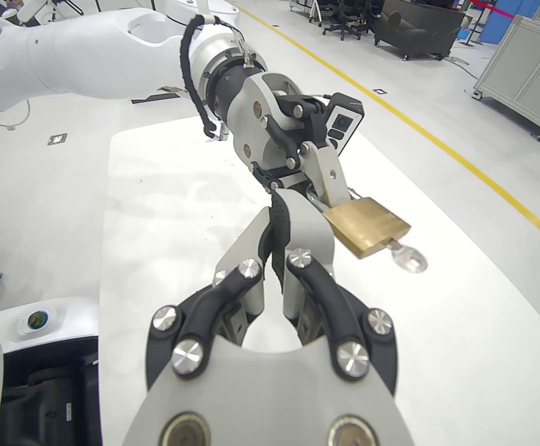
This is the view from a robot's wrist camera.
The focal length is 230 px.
- distance camera the lock located at (366,225)
a) 6.4 cm
b) 29.5 cm
c) 13.7 cm
d) 63.4 cm
- c
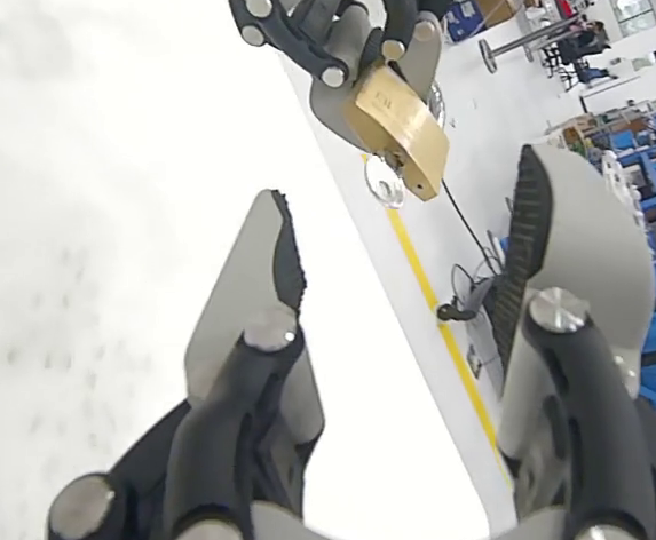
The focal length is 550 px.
- distance camera the spot at (150,151)
a) 70.5 cm
b) 37.2 cm
- b
